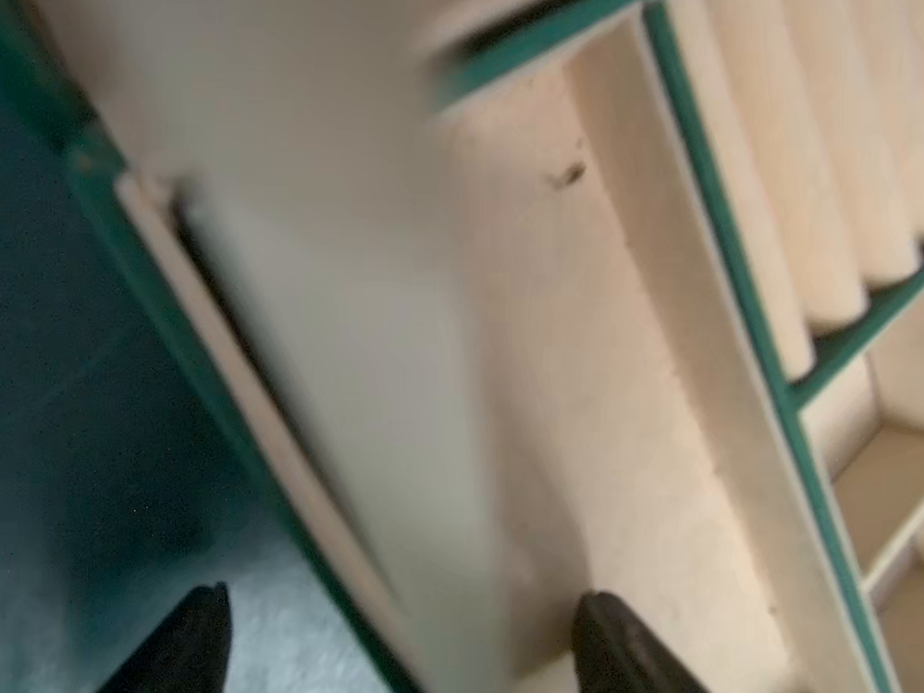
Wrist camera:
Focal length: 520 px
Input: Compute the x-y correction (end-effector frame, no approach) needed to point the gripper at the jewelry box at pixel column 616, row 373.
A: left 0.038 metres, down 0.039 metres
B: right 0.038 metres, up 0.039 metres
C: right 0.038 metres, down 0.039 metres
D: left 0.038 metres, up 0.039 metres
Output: B: right 0.038 metres, up 0.039 metres
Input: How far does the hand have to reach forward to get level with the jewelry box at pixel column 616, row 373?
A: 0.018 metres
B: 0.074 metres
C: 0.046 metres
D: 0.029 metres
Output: A: 0.018 metres
